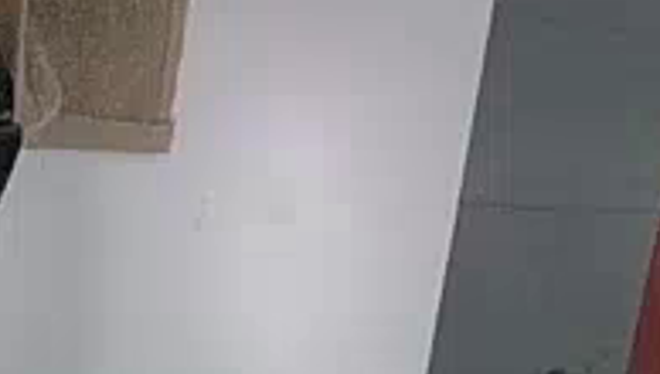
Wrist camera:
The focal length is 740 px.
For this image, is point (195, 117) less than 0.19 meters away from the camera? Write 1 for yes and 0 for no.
0
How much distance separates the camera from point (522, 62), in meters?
1.567 meters.
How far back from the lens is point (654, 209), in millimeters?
1954 millimeters.
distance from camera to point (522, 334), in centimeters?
176.3 centimeters.
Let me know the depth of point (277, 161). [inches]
14.0 inches.
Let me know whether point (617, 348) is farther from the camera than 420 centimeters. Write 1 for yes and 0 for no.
0
